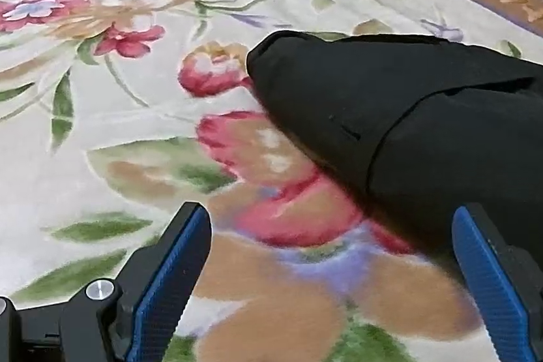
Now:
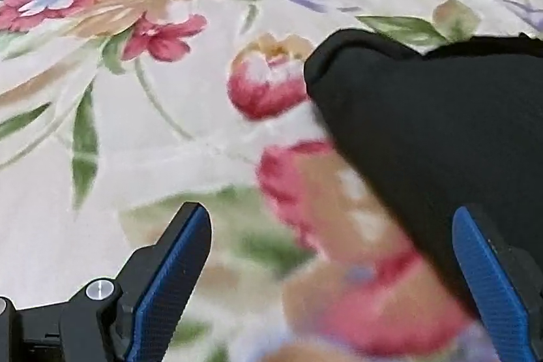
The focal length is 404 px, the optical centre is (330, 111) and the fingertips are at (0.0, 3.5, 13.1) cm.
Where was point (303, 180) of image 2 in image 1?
[231, 134]
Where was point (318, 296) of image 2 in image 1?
[234, 204]
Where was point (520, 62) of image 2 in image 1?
[415, 47]
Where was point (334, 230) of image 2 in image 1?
[251, 165]
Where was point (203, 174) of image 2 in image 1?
[155, 128]
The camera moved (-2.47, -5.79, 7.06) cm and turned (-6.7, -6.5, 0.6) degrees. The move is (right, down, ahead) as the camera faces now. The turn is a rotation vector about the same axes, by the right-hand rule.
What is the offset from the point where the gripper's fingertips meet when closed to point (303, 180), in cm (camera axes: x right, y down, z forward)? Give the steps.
Match in image 1: (231, 134)
Lens distortion: small
Corrected for the turn = (231, 134) rotated by (6.7, 6.5, -0.6) degrees = (279, 87)
Parallax in y = 87 - 180 = -93 px
Pixels from centre = 87 - 111 = -24 px
Depth = (focal length × move down - pixels from centre × move ahead) / parallax = (404 × (-5.79) - (-24) × 7.06) / (-93) = (-2339.16 - (-169.44)) / (-93) = -2169.72 / (-93) = 23.3 cm
Right of the camera = (x - centre x) × depth / focal length = (303 - 330) × 23.3 / 404 = -1.6 cm
Down from the camera = (y - centre y) × depth / focal length = (180 - 111) × 23.3 / 404 = 4.0 cm
Offset = (right, down, depth) - fingertips = (-1.6, 4.0, 23.3) - (0.0, 3.5, 13.1) = (-1.6, 0.5, 10.2) cm
Between the fingers? no
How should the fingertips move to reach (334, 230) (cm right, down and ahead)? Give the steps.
Match in image 1: (251, 165)
Lens distortion: small
Corrected for the turn = (251, 165) rotated by (6.7, 6.5, -0.6) degrees = (299, 117)
Parallax in y = 117 - 230 = -113 px
Pixels from centre = 117 - 111 = 6 px
Depth = (focal length × move down - pixels from centre × move ahead) / parallax = (404 × (-5.79) - 6 × 7.06) / (-113) = (-2339.16 - 42.36) / (-113) = -2381.52 / (-113) = 21.1 cm
Right of the camera ≈ 0.2 cm
Down from the camera ≈ 6.4 cm
Offset = (right, down, depth) - fingertips = (0.2, 6.4, 21.1) - (0.0, 3.5, 13.1) = (0.2, 2.9, 8.0) cm
Between the fingers? no
